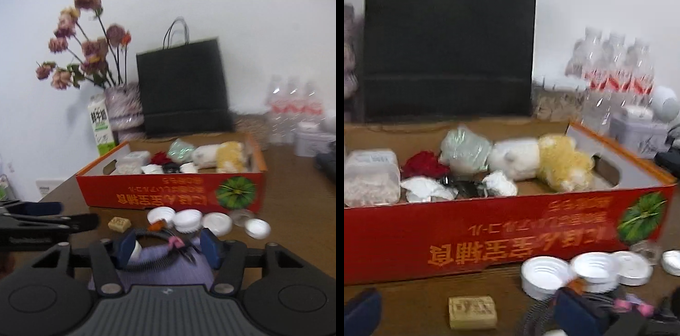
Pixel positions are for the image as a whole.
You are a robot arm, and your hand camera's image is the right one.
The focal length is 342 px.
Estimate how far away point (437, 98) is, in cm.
49.2
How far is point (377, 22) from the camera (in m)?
0.421
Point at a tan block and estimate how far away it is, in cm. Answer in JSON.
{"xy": [473, 313], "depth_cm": 22.5}
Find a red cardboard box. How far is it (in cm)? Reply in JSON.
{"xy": [472, 236], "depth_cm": 25.4}
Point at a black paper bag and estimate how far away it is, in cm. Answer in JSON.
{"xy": [449, 35], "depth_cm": 44.9}
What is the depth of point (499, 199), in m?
0.242
